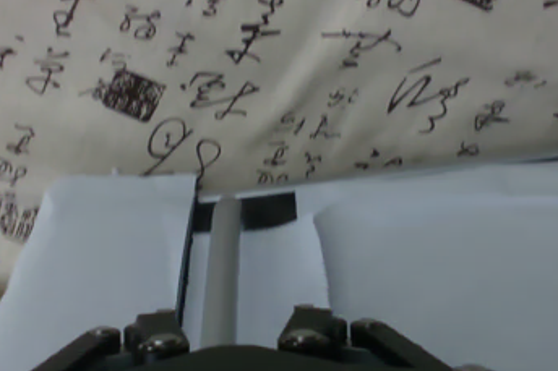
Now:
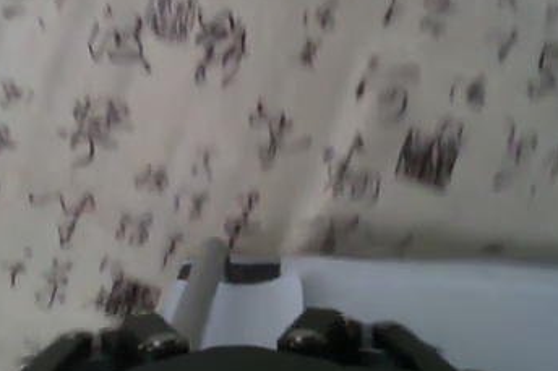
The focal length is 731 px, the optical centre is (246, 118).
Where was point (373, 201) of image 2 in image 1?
[411, 14]
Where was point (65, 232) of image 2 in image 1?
[62, 20]
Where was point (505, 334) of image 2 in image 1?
[518, 162]
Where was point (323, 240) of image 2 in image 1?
[348, 50]
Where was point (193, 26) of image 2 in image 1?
out of view
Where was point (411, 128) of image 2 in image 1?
out of view
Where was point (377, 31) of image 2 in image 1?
out of view
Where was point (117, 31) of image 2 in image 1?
out of view
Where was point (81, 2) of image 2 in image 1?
out of view
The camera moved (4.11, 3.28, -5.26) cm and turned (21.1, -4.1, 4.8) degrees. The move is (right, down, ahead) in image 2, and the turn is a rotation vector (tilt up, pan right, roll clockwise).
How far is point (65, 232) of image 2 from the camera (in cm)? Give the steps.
Same point in image 1: (62, 20)
Lens distortion: small
With the camera's turn undone = (62, 20) rotated by (-21.1, 4.1, -4.8) degrees = (118, 306)
Parallax in y = 306 - 232 = 74 px
Pixels from centre = 306 - 118 = 188 px
Depth = (focal length * move down - pixels from centre * move ahead) / parallax = (731 * 3.28 - 188 * (-5.26)) / 74 = (2397.68 - (-988.88)) / 74 = 3386.56 / 74 = 45.8 cm
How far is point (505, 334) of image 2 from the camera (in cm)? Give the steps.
Same point in image 1: (518, 162)
Lens distortion: small
With the camera's turn undone = (518, 162) rotated by (-21.1, 4.1, -4.8) degrees = (624, 428)
Parallax in x = 624 - 505 = 119 px
Pixels from centre = 624 - 246 = 378 px
Depth = (focal length * move right - pixels from centre * move ahead) / parallax = (731 * 4.11 - 378 * (-5.26)) / 119 = (3004.41 - (-1988.28)) / 119 = 4992.69 / 119 = 42.0 cm
